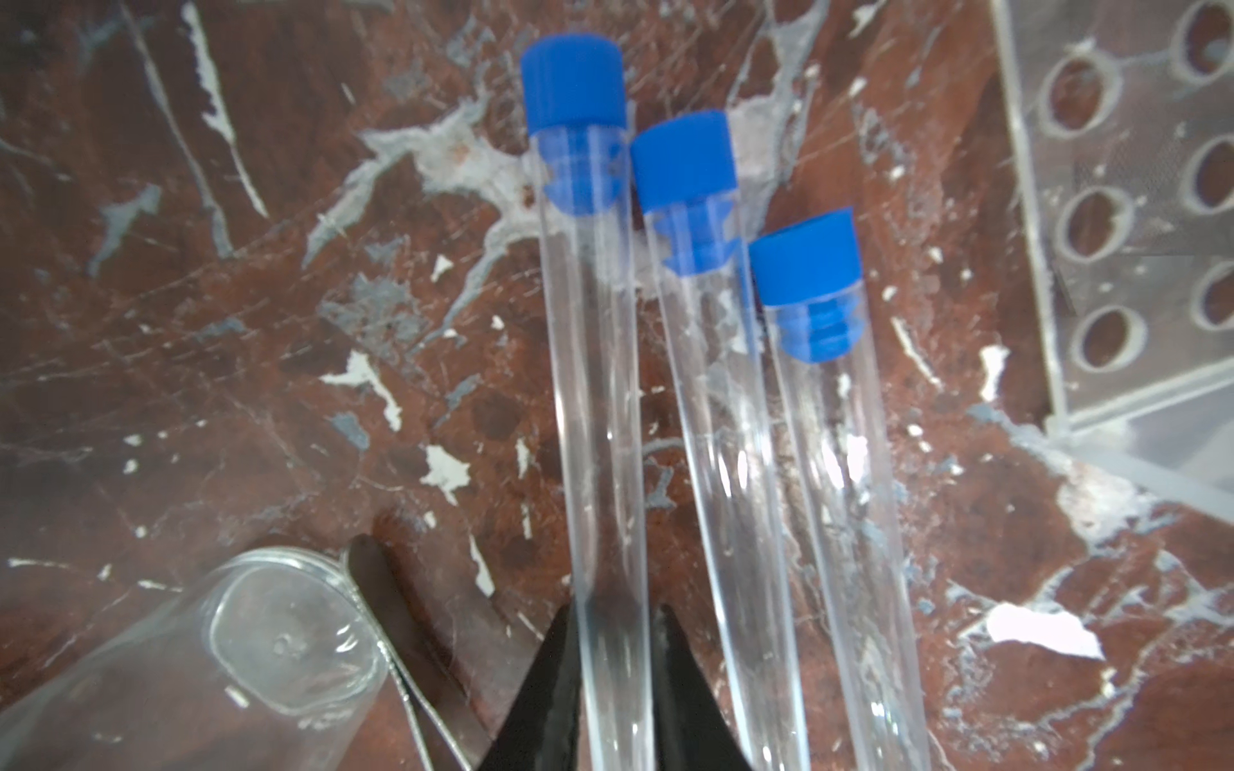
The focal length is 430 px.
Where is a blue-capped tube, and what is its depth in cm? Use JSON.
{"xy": [765, 713], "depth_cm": 9.7}
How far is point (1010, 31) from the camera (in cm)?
6.8
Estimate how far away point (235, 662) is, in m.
0.102
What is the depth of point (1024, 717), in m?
0.099
